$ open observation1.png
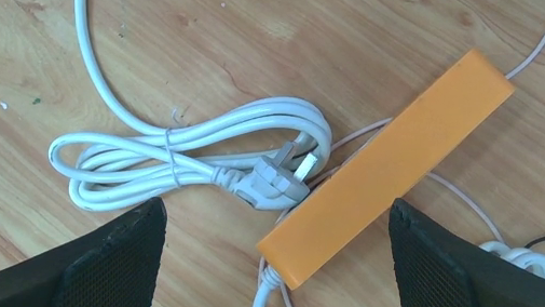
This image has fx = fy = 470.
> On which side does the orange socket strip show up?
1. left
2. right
2
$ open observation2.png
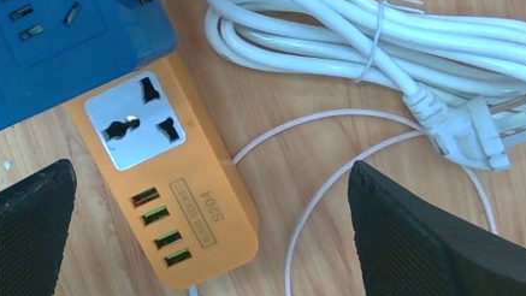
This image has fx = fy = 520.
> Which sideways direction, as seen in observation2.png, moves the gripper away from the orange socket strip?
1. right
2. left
1
